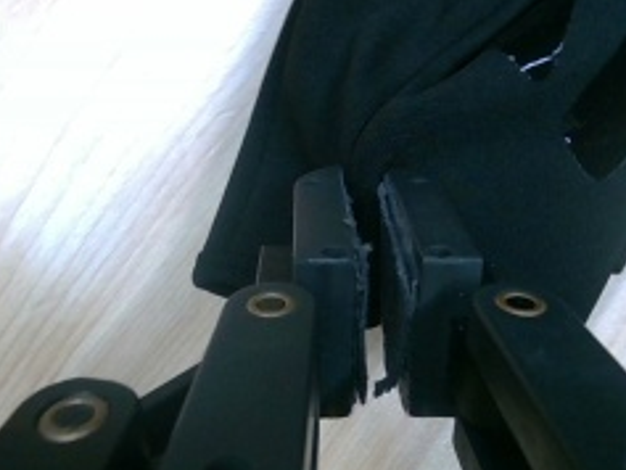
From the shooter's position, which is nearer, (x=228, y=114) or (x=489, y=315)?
(x=489, y=315)

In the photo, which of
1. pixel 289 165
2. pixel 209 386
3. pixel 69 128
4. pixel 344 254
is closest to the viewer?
pixel 209 386

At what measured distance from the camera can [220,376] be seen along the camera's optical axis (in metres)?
0.07

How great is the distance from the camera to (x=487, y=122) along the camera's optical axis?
0.14 m

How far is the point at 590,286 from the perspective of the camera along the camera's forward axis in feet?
0.47

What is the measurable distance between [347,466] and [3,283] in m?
0.10

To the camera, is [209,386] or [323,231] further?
[323,231]

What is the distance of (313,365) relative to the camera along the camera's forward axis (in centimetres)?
6.8

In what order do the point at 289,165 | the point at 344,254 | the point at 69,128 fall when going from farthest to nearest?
the point at 69,128 > the point at 289,165 > the point at 344,254

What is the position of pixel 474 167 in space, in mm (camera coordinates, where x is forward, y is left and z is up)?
(139, -39, 16)

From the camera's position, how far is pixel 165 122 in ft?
0.53

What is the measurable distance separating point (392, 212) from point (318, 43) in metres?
0.06

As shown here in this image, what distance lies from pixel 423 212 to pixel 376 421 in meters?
0.08

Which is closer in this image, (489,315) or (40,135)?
(489,315)

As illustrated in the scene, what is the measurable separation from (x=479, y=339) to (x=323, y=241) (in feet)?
0.09

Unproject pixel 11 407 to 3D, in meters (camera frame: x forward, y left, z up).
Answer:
(0.150, 0.078, -0.045)

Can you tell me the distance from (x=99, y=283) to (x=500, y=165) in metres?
0.11

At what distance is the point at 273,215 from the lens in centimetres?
13.9

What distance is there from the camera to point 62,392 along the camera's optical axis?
6.4 centimetres

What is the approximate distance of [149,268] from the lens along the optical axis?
15.7cm

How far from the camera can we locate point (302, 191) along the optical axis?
0.11m

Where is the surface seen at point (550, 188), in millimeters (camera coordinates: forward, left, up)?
(145, -61, 12)

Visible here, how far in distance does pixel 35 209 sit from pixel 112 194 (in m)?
0.02
